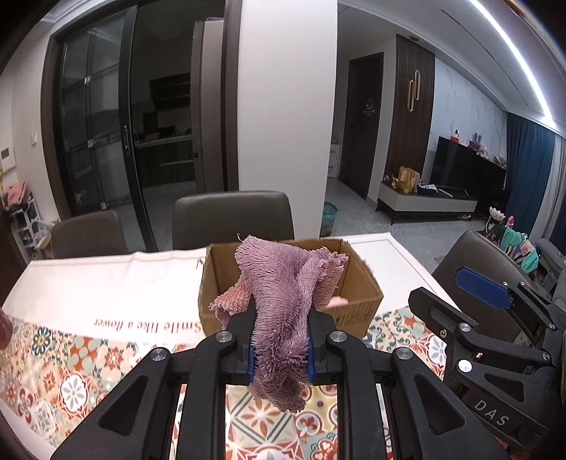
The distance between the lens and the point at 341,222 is 227.2cm.
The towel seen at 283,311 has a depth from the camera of 8.1cm.
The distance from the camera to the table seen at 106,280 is 44.1cm.
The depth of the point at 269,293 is 9.0cm.
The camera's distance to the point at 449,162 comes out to 219.5cm.
